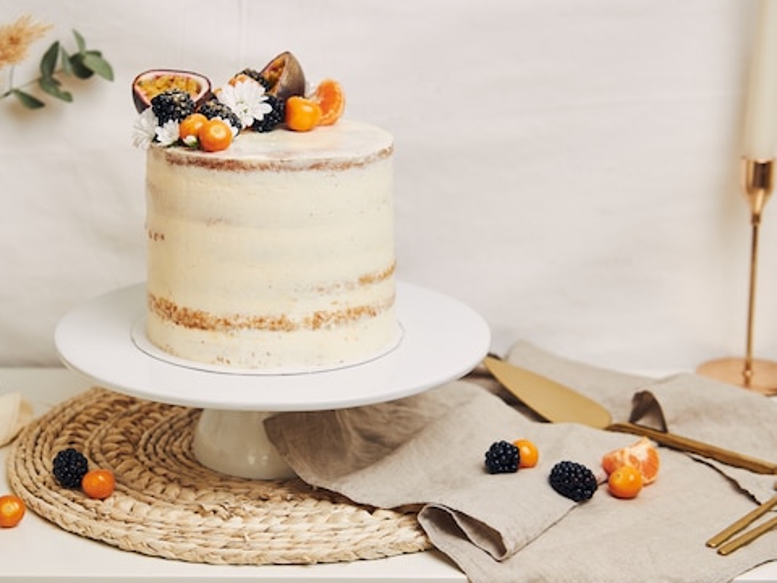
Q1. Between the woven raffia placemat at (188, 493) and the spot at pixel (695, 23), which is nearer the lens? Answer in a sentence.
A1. That's the woven raffia placemat at (188, 493).

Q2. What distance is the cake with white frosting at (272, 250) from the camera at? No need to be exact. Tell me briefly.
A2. 132 centimeters, roughly.

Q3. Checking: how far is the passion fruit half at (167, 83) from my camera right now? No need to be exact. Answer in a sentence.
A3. It's about 144 centimeters away.

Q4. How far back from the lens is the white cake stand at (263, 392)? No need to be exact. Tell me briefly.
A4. Looks like 130 centimeters.

